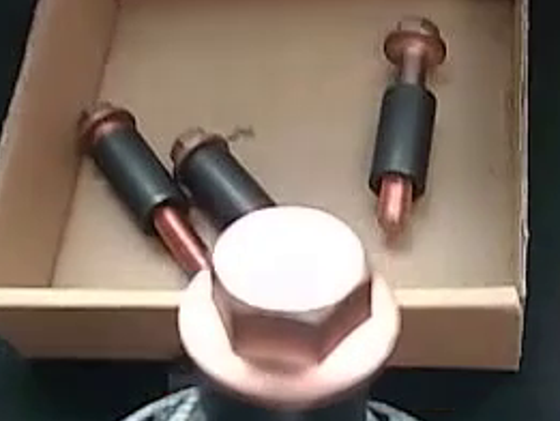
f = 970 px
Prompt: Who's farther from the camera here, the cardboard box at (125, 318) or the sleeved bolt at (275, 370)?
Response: The cardboard box.

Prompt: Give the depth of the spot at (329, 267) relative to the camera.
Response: Roughly 10.3 centimeters.

